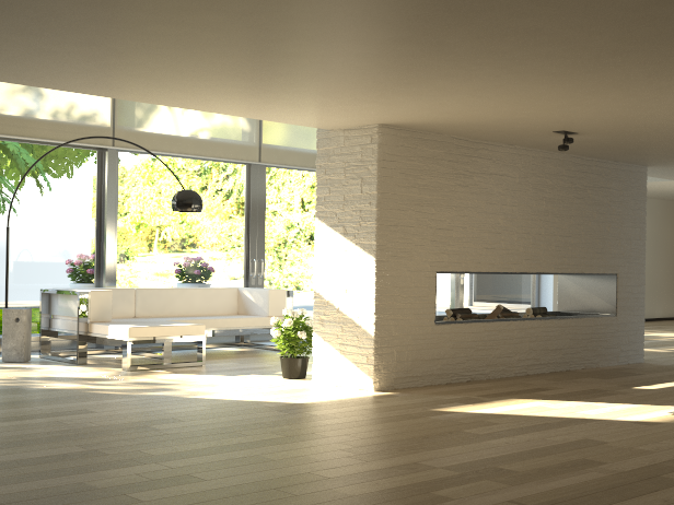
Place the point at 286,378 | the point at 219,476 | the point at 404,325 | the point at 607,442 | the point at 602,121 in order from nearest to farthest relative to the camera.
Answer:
the point at 219,476 → the point at 607,442 → the point at 602,121 → the point at 404,325 → the point at 286,378

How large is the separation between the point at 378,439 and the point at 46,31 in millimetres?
2591

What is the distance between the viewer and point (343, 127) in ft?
23.9

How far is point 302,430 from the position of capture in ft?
17.7

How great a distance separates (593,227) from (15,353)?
17.5 feet

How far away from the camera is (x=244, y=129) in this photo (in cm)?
1123

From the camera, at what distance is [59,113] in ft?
31.9

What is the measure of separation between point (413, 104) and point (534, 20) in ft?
7.23

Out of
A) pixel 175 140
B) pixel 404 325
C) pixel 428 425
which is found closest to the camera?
pixel 428 425

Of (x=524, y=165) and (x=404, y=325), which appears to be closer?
(x=404, y=325)

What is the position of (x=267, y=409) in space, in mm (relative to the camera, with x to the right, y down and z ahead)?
(-436, 990, 6135)

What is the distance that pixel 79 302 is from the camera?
8598 millimetres

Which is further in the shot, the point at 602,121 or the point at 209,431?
the point at 602,121

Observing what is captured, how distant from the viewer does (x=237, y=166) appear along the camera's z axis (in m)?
11.3

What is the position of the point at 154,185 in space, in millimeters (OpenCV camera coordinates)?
(-1952, -723, 10530)

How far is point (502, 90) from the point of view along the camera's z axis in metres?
5.60

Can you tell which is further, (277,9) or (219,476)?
(219,476)

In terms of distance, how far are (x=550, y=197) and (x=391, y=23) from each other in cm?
468

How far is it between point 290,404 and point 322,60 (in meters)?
2.43

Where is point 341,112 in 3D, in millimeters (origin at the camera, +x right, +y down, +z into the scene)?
(35, -949, 6561)

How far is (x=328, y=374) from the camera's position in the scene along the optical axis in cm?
740

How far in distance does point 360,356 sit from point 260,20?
3519 millimetres

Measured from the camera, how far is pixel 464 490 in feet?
13.1
